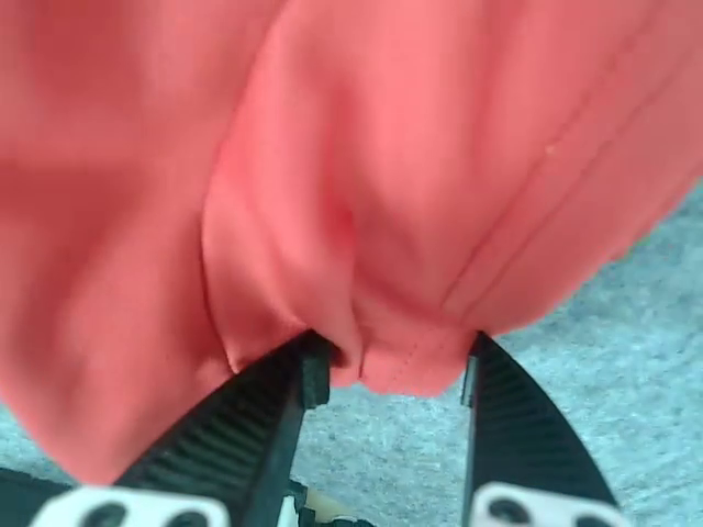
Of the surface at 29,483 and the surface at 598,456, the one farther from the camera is the surface at 29,483.
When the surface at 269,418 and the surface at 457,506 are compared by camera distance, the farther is the surface at 457,506.
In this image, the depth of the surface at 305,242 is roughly 10.6 cm.
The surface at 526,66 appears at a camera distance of 8.6 cm.
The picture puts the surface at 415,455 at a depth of 16.0 cm.
